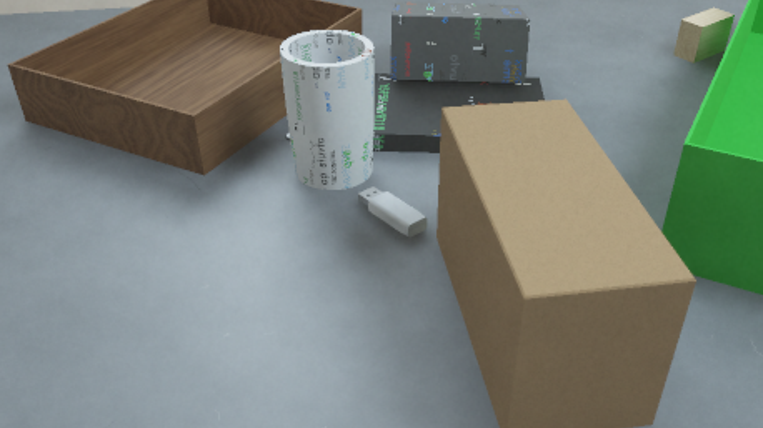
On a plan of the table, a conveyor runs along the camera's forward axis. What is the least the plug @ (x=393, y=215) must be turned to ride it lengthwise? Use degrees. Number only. 39
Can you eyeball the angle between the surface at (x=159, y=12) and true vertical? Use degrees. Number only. 0
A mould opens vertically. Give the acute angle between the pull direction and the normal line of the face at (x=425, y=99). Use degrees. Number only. 0
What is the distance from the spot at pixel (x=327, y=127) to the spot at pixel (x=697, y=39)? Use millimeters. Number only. 342
